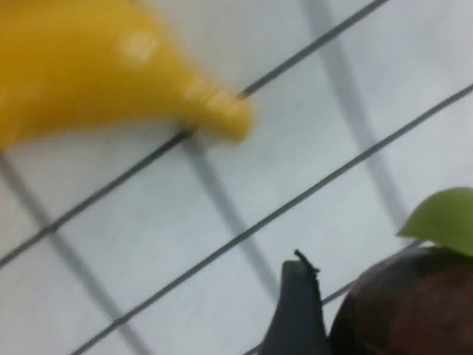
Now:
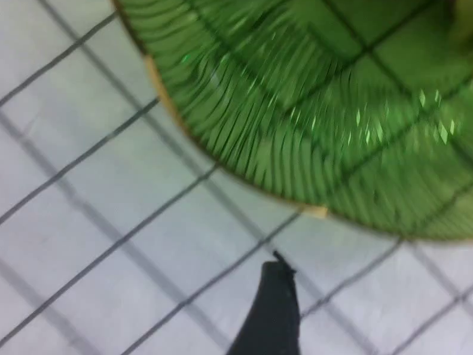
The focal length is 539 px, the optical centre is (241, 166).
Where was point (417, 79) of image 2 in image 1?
out of view
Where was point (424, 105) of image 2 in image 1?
out of view
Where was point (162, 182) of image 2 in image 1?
out of view
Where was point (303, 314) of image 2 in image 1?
on the gripper
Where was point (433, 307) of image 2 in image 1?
out of view
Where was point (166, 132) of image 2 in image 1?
out of view
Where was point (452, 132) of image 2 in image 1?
out of view
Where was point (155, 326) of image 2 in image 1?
out of view
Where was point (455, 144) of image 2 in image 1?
out of view
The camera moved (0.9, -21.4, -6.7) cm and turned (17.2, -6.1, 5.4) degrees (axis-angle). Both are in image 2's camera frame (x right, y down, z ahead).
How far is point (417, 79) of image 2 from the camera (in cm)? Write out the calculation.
Match in image 1: out of view, so can't triangulate
Depth ≈ 24.3 cm
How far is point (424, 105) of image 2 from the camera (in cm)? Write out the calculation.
Match in image 1: out of view, so can't triangulate
Depth ≈ 24.3 cm
